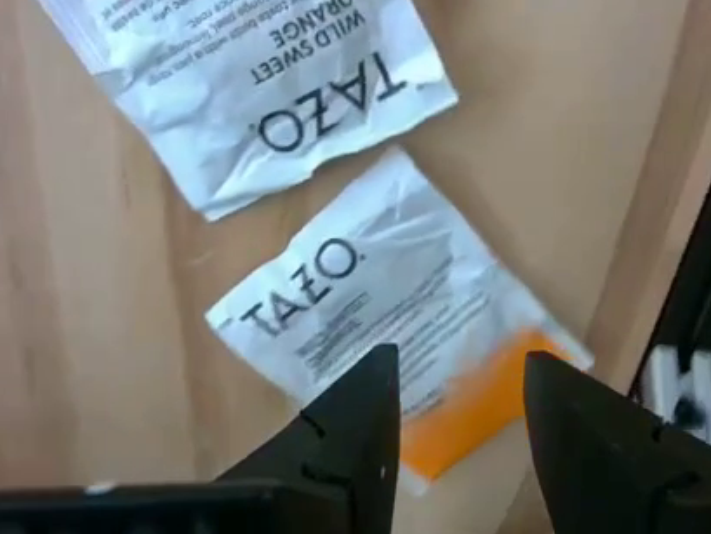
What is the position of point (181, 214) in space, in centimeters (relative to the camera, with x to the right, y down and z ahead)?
(-4.0, -1.2, 13.6)

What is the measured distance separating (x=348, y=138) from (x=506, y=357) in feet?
0.235

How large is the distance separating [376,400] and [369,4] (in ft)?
0.256

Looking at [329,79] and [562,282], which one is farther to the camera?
[562,282]

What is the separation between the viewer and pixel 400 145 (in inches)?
5.04

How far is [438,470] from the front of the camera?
164 millimetres

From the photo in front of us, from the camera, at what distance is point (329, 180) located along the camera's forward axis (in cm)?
13.2

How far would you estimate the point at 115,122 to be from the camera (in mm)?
128

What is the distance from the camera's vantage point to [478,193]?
0.133 metres

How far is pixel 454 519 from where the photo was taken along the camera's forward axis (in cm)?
17.5

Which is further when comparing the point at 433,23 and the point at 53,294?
the point at 53,294

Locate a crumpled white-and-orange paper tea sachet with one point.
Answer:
(386, 333)

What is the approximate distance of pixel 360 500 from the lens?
6.7 cm

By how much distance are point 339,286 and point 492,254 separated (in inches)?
1.51

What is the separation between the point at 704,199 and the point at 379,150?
8.3 cm

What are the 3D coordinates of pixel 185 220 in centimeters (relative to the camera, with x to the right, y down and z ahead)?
(-3.9, -1.1, 13.7)

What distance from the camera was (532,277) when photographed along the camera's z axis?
14.1 cm
